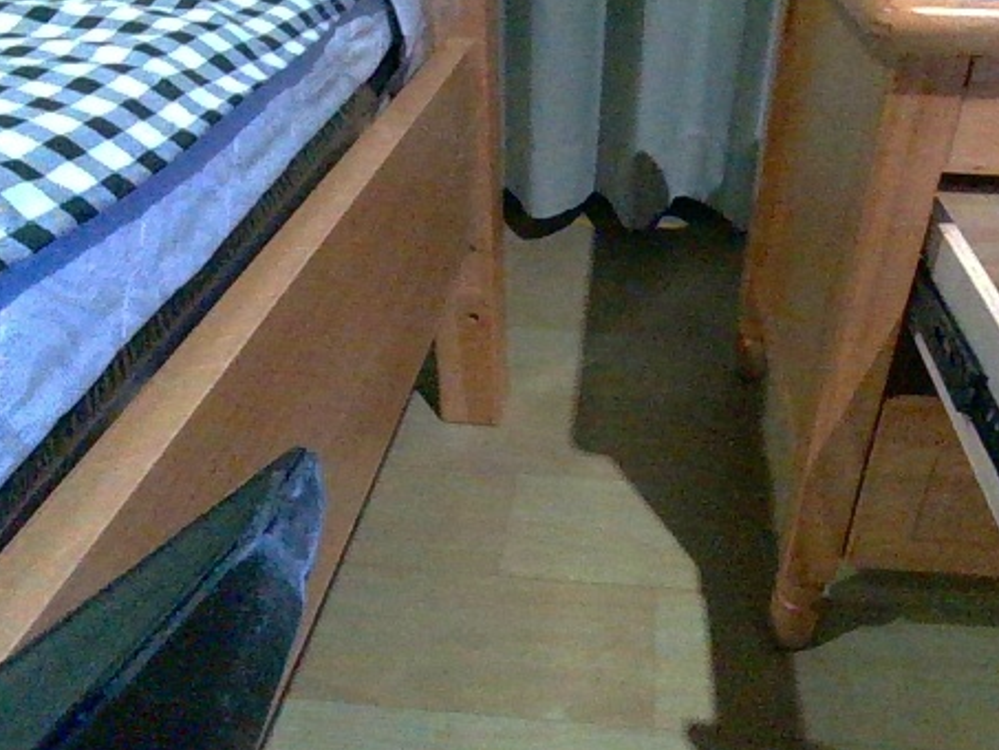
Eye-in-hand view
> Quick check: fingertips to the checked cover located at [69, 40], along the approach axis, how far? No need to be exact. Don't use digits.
twenty-five centimetres
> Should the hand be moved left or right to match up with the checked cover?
left
